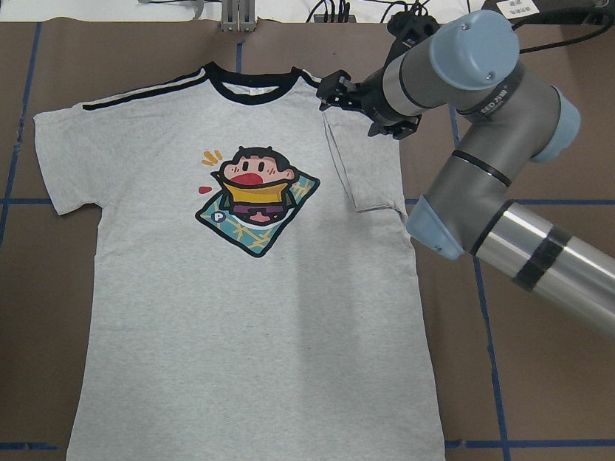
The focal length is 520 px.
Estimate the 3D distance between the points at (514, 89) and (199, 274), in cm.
51.5
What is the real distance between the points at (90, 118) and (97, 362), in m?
0.449
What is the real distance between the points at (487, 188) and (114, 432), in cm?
59.9
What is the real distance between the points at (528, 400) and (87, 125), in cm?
87.1
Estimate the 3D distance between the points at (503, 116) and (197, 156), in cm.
52.3
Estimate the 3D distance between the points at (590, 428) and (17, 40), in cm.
121.6
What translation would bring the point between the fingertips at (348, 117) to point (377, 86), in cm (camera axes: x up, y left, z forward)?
-0.7, -0.7, -16.3
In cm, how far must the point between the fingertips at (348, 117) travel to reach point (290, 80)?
20.9
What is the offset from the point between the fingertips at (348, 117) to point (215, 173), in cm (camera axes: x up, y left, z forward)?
-7.5, 21.8, 8.7
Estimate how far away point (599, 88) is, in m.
0.989
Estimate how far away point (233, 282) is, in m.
0.845
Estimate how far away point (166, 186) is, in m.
0.904
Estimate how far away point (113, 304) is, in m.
0.830
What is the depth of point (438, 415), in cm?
77.3
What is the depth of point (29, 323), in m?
0.820
